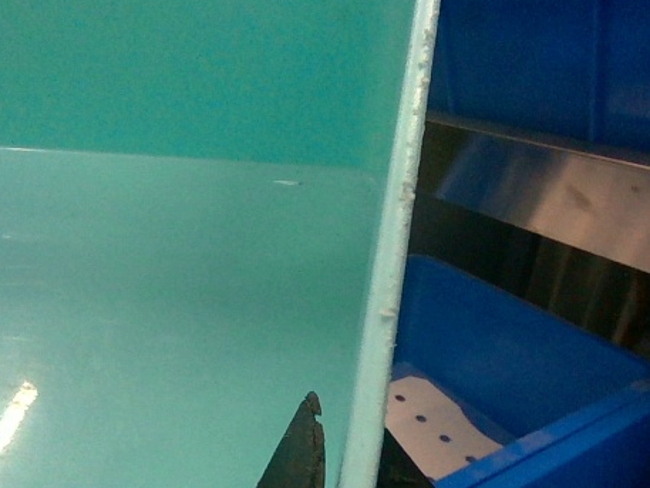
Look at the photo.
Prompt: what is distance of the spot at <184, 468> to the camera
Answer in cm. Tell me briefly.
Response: Around 15.6 cm.

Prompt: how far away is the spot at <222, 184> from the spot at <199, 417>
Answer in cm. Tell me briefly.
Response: Approximately 8.3 cm.

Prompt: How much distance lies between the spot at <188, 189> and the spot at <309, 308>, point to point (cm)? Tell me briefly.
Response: Looks like 6.3 cm.

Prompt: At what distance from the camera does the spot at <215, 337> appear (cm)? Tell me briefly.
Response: 17.7 cm from the camera.

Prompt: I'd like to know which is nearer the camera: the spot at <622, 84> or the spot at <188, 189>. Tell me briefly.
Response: The spot at <188, 189> is the nearer one.

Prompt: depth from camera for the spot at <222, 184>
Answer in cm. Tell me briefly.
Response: The spot at <222, 184> sits about 20.4 cm away.

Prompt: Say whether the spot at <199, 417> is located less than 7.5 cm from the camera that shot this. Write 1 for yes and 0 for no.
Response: 0

